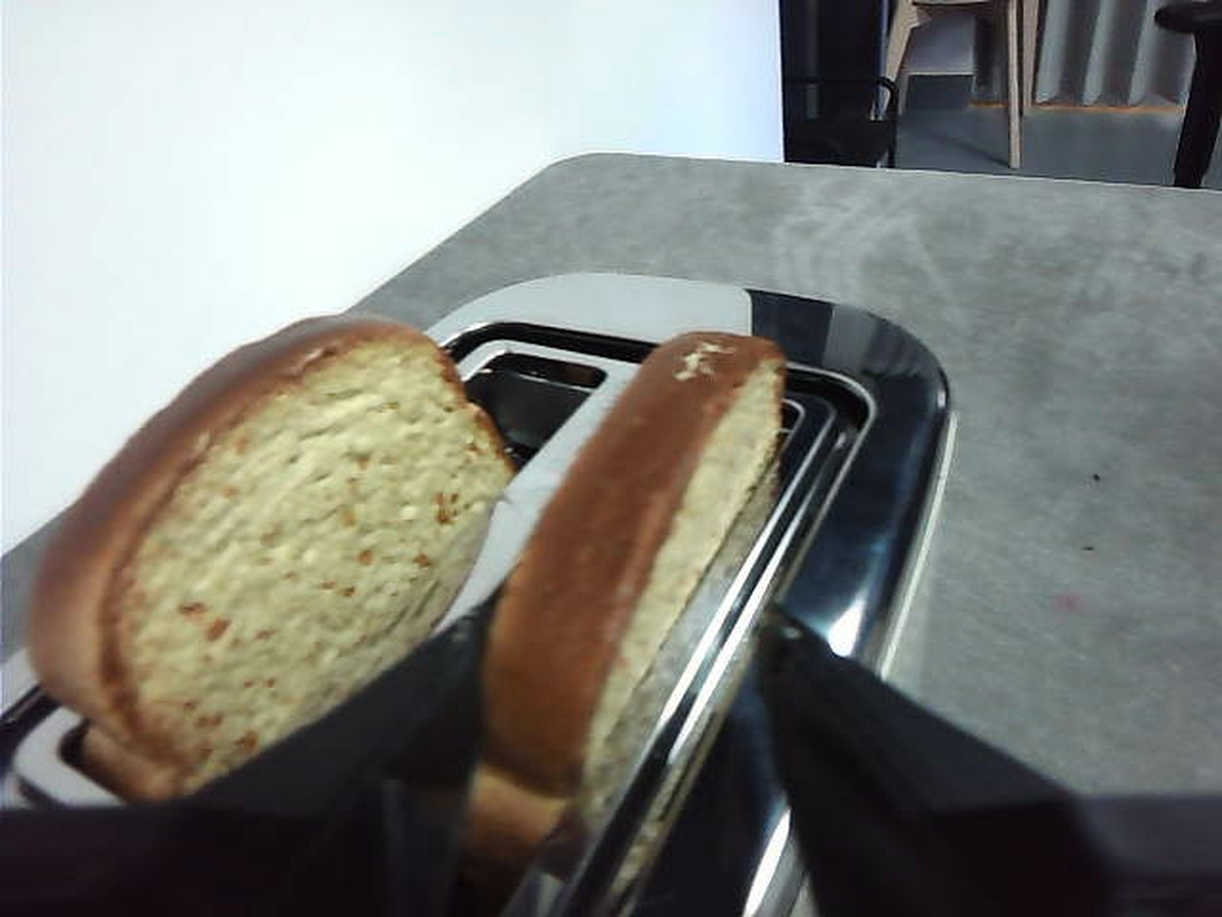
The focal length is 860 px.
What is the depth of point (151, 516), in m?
0.148
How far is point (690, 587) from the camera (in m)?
0.157
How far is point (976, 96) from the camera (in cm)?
295.8
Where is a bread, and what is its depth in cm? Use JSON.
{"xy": [281, 533], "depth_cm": 16.5}
